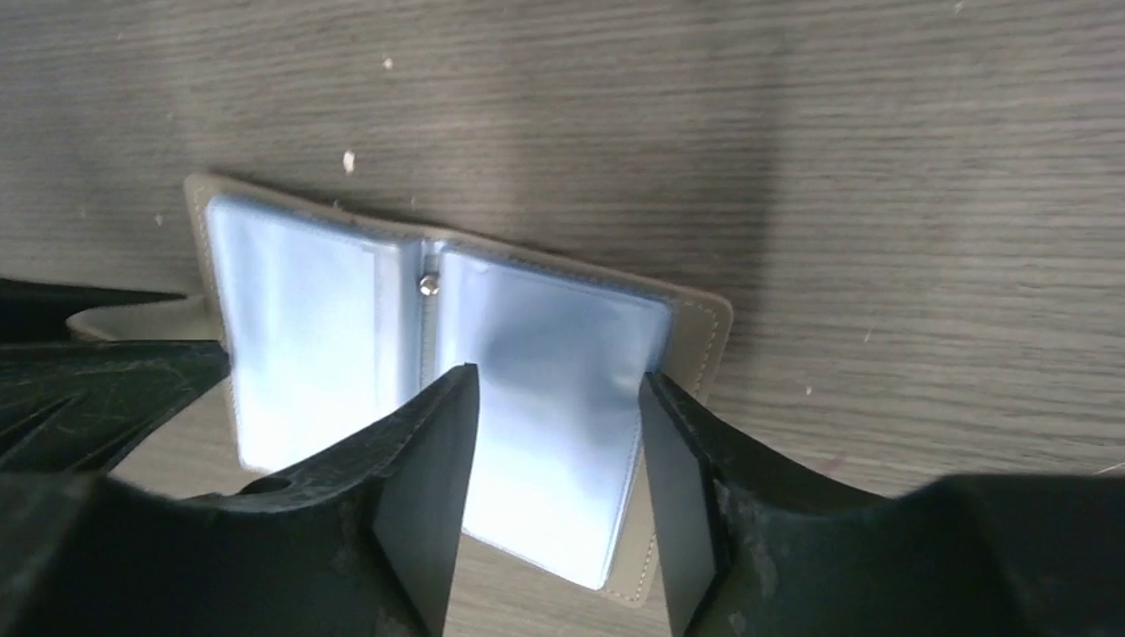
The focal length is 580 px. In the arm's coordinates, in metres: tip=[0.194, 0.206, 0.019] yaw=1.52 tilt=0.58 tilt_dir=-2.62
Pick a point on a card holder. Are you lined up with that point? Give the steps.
Card holder: at (305, 333)
Going straight down, the gripper lands at: (560, 377)
Offset right in the image ≈ -0.077 m
Offset up in the image ≈ 0.004 m
Image right, in the arm's axes = (cos(yaw), sin(yaw)) = (cos(1.52), sin(1.52)) = (0.051, 0.999)
Image up, in the arm's axes = (-sin(yaw), cos(yaw)) = (-0.999, 0.051)
Move = offset right × image right + offset up × image up = -0.077 × (0.051, 0.999) + 0.004 × (-0.999, 0.051) = (-0.008, -0.077) m
Target = tip + move = (0.194, 0.206) + (-0.008, -0.077) = (0.186, 0.129) m
Length of the move = √((-0.008)² + (-0.077)²) = 0.077 m
Lined up (within 0.02 m)? 0.077 ≥ 0.02, so no
